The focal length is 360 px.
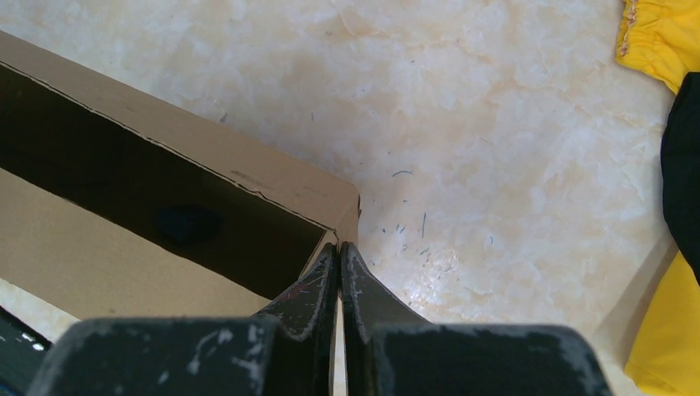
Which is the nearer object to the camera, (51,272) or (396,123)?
(51,272)

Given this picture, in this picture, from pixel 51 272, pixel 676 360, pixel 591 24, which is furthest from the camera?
pixel 591 24

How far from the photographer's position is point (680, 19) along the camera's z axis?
302mm

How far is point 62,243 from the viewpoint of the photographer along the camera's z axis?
181 mm

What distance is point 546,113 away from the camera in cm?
33.5

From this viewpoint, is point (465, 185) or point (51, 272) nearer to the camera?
point (51, 272)

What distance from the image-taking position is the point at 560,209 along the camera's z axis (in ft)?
1.11

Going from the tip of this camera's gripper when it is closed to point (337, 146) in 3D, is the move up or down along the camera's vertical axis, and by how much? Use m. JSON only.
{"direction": "up", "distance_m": 0.074}

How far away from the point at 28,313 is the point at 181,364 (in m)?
0.51

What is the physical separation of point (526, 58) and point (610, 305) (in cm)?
24.9

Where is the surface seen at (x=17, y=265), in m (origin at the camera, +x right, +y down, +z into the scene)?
(-0.175, 0.034, 0.186)

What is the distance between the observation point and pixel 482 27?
0.34m

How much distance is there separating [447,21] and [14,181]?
0.35 m

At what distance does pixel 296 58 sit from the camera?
353 millimetres

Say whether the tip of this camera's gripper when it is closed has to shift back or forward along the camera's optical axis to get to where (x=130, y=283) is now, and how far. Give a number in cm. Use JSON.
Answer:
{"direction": "forward", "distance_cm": 3.0}

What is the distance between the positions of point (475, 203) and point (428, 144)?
0.237ft

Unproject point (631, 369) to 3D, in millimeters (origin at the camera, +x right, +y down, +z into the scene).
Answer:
(249, 149, 312)

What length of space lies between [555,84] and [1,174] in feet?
1.36

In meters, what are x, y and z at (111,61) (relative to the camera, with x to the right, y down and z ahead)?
(-0.251, -0.146, 0.369)

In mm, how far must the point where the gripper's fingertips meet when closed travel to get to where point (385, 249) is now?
209

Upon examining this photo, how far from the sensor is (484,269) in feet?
1.13

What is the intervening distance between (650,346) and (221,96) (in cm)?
44.6

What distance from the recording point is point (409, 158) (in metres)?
0.35

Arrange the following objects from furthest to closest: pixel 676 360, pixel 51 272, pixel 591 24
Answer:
pixel 591 24 > pixel 676 360 > pixel 51 272

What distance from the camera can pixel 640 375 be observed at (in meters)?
0.29

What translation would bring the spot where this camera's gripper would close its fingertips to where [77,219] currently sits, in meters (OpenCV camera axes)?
(-0.134, -0.011, 0.029)
